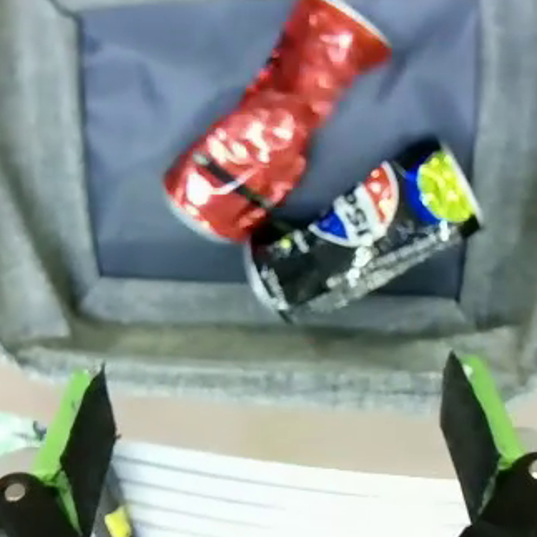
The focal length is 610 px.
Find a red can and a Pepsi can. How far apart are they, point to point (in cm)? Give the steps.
Red can: pixel (271, 115), depth ~ 26.7 cm
Pepsi can: pixel (371, 226), depth ~ 27.0 cm
Offset in the image plane ~ 6.7 cm
Depth offset = 27.0 - 26.7 = 0.3 cm
Total distance = sqrt(offset in the image plane**2 + depth offset**2) = sqrt(6.7**2 + 0.3**2) = 6.7 cm
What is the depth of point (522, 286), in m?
0.280
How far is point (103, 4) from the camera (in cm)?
30.9
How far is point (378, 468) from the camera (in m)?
0.359
